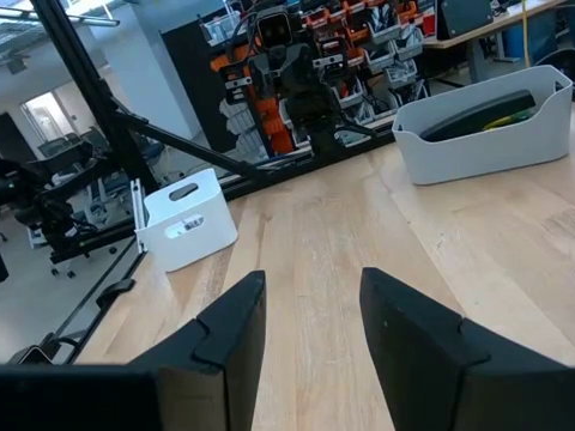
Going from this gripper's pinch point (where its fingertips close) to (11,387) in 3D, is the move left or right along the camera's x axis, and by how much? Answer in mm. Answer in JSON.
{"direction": "left", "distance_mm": 32}

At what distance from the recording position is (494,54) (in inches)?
172.96

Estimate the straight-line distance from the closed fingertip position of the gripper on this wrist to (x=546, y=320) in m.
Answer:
0.24

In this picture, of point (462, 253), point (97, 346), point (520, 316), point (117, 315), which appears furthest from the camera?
point (117, 315)

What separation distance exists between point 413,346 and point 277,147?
2858mm

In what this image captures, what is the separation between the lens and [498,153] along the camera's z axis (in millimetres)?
463

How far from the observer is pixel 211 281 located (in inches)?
19.80

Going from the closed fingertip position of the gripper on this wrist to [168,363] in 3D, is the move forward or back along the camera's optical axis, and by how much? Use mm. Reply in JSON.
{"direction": "back", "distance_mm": 53}

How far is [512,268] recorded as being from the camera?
0.33 metres

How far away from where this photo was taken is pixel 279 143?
2.87 meters

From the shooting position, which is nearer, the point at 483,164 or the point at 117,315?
the point at 483,164

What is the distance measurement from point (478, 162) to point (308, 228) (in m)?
0.23

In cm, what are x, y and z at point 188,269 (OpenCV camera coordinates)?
(-14.4, 7.9, 55.7)

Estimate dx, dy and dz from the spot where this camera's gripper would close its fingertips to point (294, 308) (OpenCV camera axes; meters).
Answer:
(-0.001, 0.074, 0.279)

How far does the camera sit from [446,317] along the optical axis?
0.07 meters

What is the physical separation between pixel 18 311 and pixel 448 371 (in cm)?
370.6

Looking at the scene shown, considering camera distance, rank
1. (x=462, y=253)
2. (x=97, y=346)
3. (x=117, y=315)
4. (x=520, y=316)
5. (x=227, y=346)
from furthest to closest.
(x=117, y=315) > (x=97, y=346) > (x=462, y=253) > (x=520, y=316) > (x=227, y=346)

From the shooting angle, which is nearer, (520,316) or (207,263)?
(520,316)

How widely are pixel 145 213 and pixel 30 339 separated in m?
2.46

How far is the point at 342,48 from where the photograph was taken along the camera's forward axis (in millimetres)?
538

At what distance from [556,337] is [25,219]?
882 mm

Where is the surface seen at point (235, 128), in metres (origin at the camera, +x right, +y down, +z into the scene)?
(-0.403, -0.665, 2.958)

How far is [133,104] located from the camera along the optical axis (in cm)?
480.2

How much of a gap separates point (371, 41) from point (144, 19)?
3554 millimetres

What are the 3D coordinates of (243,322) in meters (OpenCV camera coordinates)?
(-0.008, 0.020, 0.071)

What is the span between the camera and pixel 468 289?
326 mm

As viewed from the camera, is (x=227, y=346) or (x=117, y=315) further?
(x=117, y=315)
